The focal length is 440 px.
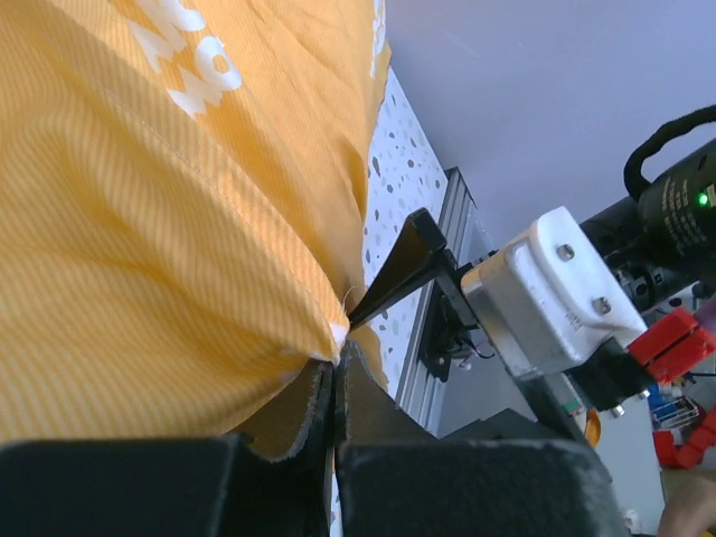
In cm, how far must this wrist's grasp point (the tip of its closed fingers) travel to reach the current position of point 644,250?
14.2

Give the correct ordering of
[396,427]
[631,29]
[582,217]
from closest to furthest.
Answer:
[396,427] < [631,29] < [582,217]

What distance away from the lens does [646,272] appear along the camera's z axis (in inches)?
7.78

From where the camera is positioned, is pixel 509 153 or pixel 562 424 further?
pixel 509 153

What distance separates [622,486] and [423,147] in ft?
5.508

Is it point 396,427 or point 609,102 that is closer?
point 396,427

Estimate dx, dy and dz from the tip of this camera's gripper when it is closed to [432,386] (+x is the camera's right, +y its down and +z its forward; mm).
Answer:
(94, 122, 410)

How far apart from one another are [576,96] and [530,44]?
10.8 centimetres

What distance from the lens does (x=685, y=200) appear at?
161mm

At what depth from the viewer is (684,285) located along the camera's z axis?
185 mm

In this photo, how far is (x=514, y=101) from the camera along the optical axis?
2.217 feet

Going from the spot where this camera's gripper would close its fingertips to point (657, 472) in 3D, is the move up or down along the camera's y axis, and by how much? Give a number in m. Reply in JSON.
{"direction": "down", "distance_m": 0.804}

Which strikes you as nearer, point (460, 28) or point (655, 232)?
point (655, 232)

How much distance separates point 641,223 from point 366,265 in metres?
0.317

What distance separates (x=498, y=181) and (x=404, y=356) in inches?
16.72

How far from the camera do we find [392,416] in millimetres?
82

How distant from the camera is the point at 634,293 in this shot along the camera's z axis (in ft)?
0.667

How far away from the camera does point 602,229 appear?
0.713ft

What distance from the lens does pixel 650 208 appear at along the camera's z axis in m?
0.182

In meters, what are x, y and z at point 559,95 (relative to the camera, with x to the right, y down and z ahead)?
(0.293, -0.266, 0.651)

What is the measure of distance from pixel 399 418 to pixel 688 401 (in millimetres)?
2534

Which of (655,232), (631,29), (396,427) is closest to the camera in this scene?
(396,427)

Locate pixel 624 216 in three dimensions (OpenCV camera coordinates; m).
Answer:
(0.126, -0.027, 0.211)

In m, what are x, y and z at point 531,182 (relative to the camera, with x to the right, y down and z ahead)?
(0.297, -0.159, 0.773)

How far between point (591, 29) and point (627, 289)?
0.534m

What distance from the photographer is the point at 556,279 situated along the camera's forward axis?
0.132 meters

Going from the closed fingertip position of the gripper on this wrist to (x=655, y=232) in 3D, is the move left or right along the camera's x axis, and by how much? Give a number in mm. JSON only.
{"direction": "right", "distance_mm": 128}
